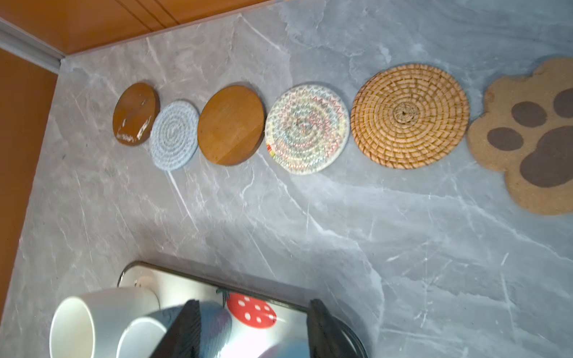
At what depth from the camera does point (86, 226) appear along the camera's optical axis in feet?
1.372

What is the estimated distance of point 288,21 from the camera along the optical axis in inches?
13.47

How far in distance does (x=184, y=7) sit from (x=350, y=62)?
1.037 ft

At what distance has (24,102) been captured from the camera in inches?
20.05

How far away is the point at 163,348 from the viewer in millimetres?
66

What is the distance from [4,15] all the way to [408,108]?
0.783 m

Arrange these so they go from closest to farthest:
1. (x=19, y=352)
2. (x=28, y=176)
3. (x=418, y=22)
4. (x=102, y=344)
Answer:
1. (x=102, y=344)
2. (x=418, y=22)
3. (x=19, y=352)
4. (x=28, y=176)

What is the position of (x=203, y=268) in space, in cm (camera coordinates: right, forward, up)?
(-11.5, 32.6, -11.5)

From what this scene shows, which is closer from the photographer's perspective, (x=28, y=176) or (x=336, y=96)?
(x=336, y=96)

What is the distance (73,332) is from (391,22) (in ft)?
1.691

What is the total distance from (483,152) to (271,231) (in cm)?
22.3

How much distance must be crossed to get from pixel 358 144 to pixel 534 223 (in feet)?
0.509

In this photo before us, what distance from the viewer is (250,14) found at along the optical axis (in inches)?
14.39

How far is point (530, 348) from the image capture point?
22.4cm

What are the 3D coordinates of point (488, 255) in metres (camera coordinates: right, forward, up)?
(0.175, 0.240, -0.062)

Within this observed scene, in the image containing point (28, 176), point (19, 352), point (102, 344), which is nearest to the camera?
point (102, 344)

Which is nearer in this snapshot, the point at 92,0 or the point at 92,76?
the point at 92,0

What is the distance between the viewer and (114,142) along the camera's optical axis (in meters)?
0.426

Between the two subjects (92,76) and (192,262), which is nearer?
(192,262)

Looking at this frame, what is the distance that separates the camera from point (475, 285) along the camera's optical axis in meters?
0.239

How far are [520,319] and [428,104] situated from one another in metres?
0.190

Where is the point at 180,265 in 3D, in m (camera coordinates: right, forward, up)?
(-0.154, 0.338, -0.117)

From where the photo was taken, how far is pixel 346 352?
0.233 ft
